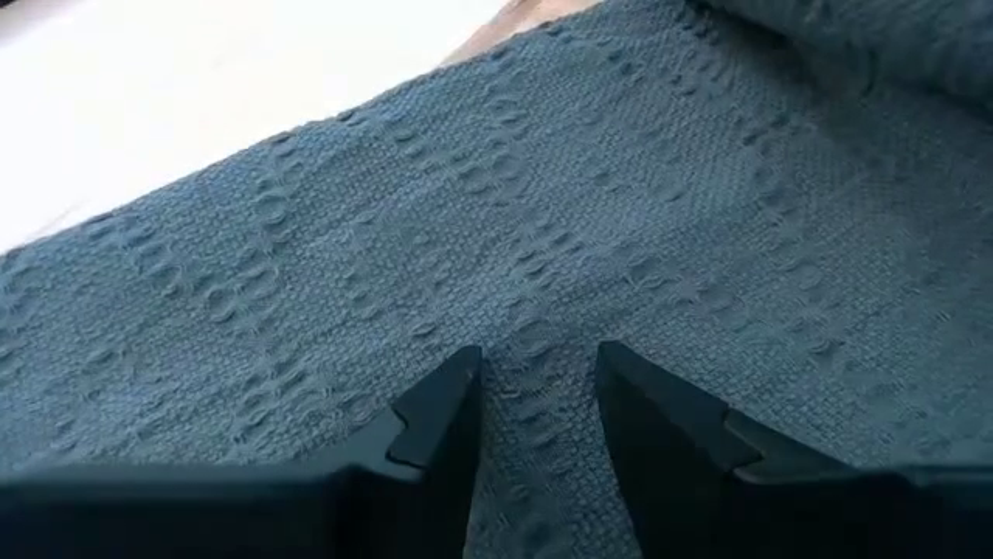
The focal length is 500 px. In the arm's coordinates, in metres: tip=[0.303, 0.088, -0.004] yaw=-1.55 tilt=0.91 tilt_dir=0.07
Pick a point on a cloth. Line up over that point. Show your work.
Cloth: at (674, 185)
Spot straight below the gripper: (547, 371)
Error right in the picture ≈ 0.035 m
Error up in the picture ≈ 0.047 m
Picture right, in the arm's axes = (cos(yaw), sin(yaw)) = (cos(-1.55), sin(-1.55)) = (0.021, -1.000)
Picture up, in the arm's axes = (-sin(yaw), cos(yaw)) = (1.000, 0.021)
Move = error right × picture right + error up × picture up = 0.035 × (0.021, -1.000) + 0.047 × (1.000, 0.021) = (0.048, -0.034) m
Target = tip + move = (0.303, 0.088) + (0.048, -0.034) = (0.351, 0.054) m
Distance to move = √(0.048² + (-0.034)²) = 0.059 m
Lined up already (within 0.02 m)? 0.059 ≥ 0.02, so no
